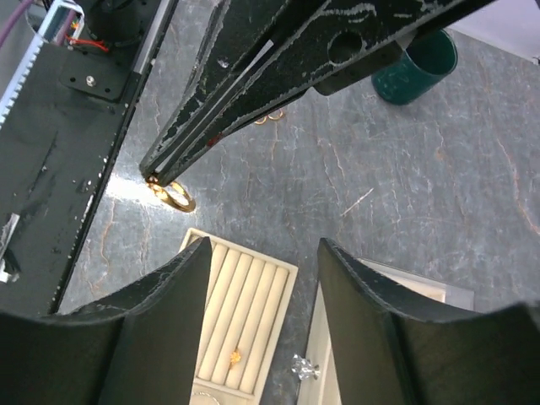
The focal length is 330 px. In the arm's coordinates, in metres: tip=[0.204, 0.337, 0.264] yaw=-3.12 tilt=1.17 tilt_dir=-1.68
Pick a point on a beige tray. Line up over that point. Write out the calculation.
Beige tray: pixel (250, 283)
Going straight down, the gripper lands at: (206, 280)
Gap right in the picture ≈ 0.048 m
Gap up in the picture ≈ -0.003 m
Picture right, in the arm's axes = (cos(yaw), sin(yaw)) = (cos(-3.12), sin(-3.12)) = (-1.000, -0.022)
Picture up, in the arm's axes = (-sin(yaw), cos(yaw)) = (0.022, -1.000)
Move = gap right * picture right + gap up * picture up = 0.048 * (-1.000, -0.022) + (-0.003) * (0.022, -1.000) = (-0.048, 0.002) m
Target = tip + move = (0.204, 0.337) + (-0.048, 0.002) = (0.156, 0.339) m
Length of the move = sqrt((-0.048)^2 + 0.002^2) = 0.048 m
Lined up before moving (within 0.02 m)? 0.048 >= 0.02, so no
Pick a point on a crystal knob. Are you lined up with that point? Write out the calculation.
Crystal knob: pixel (302, 367)
Going straight down, the gripper lands at: (206, 280)
Gap right in the picture ≈ 0.093 m
Gap up in the picture ≈ -0.088 m
Picture right, in the arm's axes = (cos(yaw), sin(yaw)) = (cos(-3.12), sin(-3.12)) = (-1.000, -0.022)
Picture up, in the arm's axes = (-sin(yaw), cos(yaw)) = (0.022, -1.000)
Move = gap right * picture right + gap up * picture up = 0.093 * (-1.000, -0.022) + (-0.088) * (0.022, -1.000) = (-0.095, 0.086) m
Target = tip + move = (0.204, 0.337) + (-0.095, 0.086) = (0.109, 0.423) m
Length of the move = sqrt((-0.095)^2 + 0.086^2) = 0.128 m
Lined up (within 0.02 m)? 0.128 >= 0.02, so no
